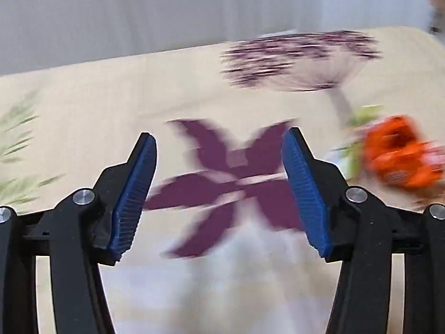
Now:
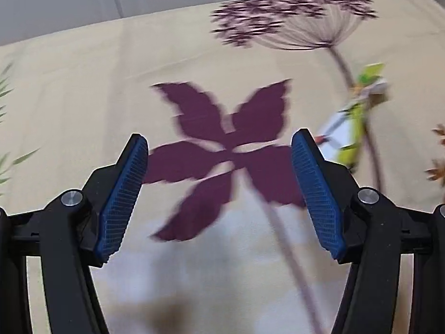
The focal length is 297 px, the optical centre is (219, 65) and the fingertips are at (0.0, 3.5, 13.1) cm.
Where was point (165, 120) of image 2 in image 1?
[180, 153]
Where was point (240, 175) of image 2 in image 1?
[247, 203]
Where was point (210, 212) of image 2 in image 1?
[219, 235]
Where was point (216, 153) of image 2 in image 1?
[226, 183]
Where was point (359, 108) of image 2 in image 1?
[358, 146]
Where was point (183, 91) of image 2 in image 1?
[195, 127]
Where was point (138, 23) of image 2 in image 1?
[156, 61]
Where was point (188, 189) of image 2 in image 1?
[199, 214]
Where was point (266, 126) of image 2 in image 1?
[272, 160]
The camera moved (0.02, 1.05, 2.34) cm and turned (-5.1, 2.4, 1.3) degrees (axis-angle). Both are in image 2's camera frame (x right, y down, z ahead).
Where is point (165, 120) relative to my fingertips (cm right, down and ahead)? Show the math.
In image 1: (180, 153)
Lens distortion: small
Without the rotation = (180, 153) rotated by (5.1, -2.4, -1.3) degrees = (170, 126)
Shift in y = 126 - 120 = 6 px, too small to triangulate
Estimated depth ≈ 19.3 cm
Right of the camera ≈ -3.6 cm
Down from the camera ≈ 3.7 cm
From the fingertips = (right, down, depth) - fingertips = (-3.6, 3.7, 19.3) - (0.0, 3.5, 13.1) = (-3.6, 0.2, 6.2) cm
Between the fingers? no
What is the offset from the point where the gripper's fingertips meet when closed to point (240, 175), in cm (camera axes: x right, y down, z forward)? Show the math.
In image 1: (247, 203)
Lens distortion: too large to triangulate
Estimated depth ≈ 15.7 cm
Right of the camera ≈ 1.2 cm
Down from the camera ≈ 6.1 cm
From the fingertips = (right, down, depth) - fingertips = (1.2, 6.1, 15.7) - (0.0, 3.5, 13.1) = (1.2, 2.6, 2.6) cm
Between the fingers? no
